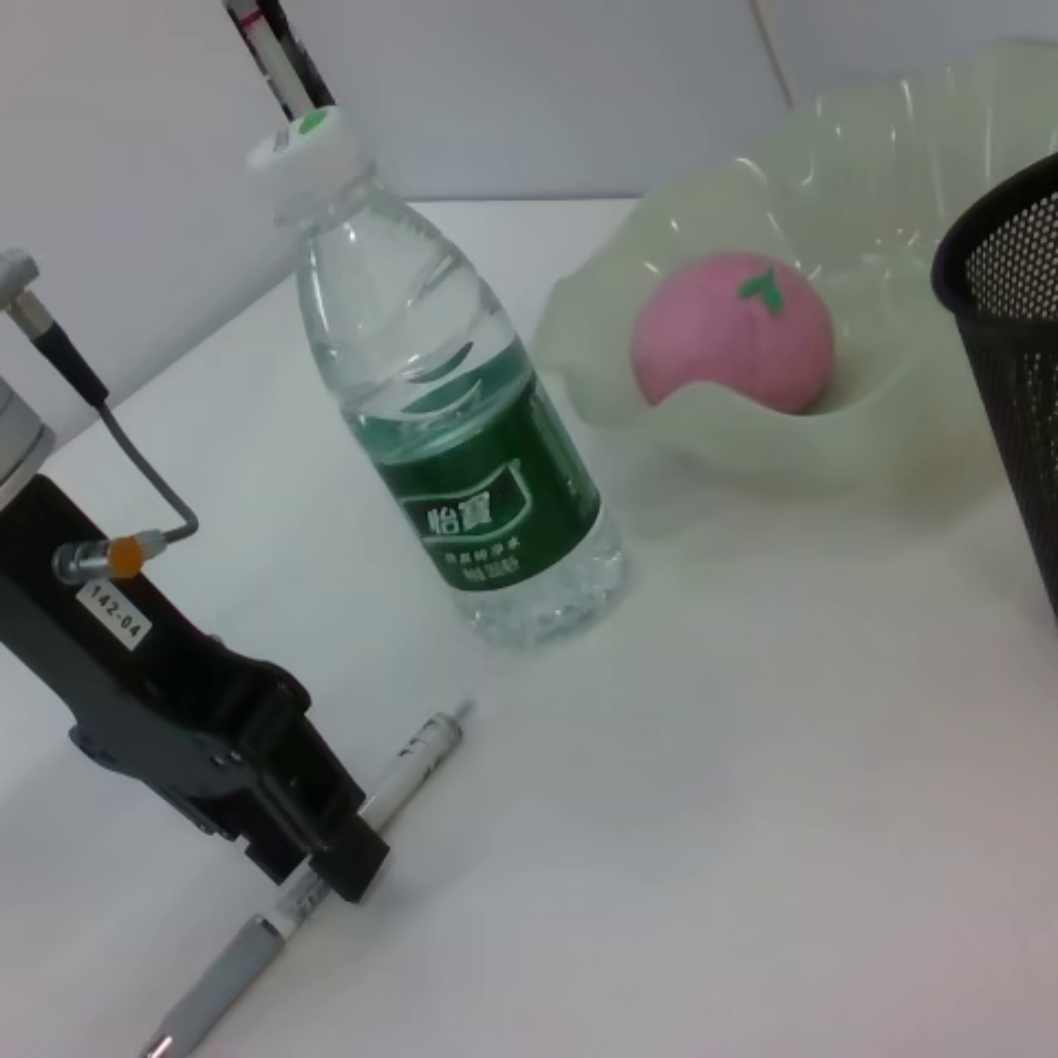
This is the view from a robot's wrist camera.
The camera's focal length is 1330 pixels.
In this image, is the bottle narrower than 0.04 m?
No.
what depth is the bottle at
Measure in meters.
About 0.404 m.
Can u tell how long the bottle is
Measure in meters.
About 0.183 m.
